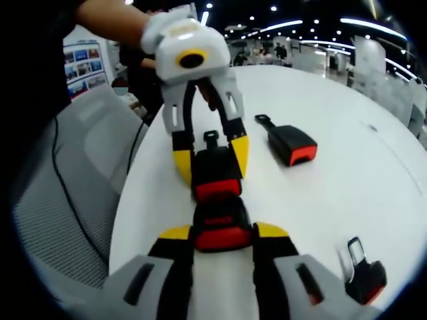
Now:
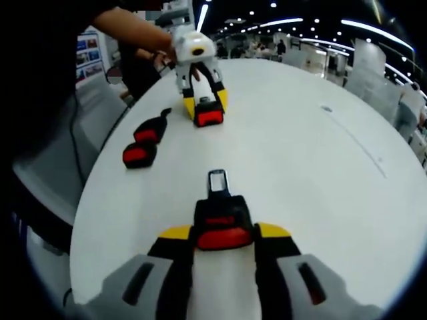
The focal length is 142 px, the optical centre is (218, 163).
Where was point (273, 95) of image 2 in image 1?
[326, 112]
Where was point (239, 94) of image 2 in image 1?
[295, 111]
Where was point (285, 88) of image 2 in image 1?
[327, 102]
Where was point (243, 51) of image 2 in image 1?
[244, 57]
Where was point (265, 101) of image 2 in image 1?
[326, 123]
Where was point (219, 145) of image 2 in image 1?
[326, 196]
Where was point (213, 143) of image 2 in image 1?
[317, 194]
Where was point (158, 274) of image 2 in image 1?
on the gripper
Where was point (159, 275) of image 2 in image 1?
on the gripper
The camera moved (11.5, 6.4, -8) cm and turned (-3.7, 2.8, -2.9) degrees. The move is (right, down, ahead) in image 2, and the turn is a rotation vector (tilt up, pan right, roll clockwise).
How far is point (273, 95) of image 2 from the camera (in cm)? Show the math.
In image 1: (326, 112)
Lens distortion: too large to triangulate
Depth ≈ 35.9 cm
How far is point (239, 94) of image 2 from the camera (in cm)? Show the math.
In image 1: (295, 111)
Lens distortion: too large to triangulate
Depth ≈ 36.7 cm
